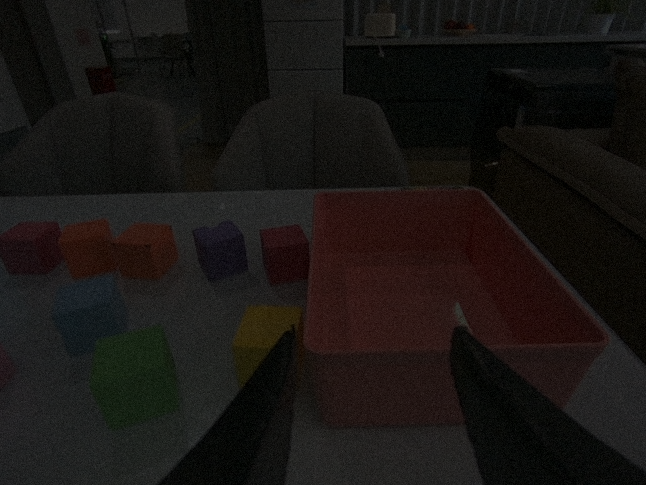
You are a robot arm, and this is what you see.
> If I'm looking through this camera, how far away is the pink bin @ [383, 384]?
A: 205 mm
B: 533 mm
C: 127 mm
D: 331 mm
D
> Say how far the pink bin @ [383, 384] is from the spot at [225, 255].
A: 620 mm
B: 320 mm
B
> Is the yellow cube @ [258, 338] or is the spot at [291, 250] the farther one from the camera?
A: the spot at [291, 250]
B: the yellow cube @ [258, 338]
A
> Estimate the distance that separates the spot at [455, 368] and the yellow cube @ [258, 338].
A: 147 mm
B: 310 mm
B
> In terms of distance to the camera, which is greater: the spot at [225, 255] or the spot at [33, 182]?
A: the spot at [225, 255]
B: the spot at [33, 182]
B
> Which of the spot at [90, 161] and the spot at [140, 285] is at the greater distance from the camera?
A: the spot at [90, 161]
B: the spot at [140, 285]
A
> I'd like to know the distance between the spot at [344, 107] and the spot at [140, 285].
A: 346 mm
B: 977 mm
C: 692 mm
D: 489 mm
C
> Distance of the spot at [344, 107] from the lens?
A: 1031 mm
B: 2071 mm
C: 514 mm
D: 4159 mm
A
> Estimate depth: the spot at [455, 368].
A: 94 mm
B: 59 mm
A
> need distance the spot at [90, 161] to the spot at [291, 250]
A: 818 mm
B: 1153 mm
A
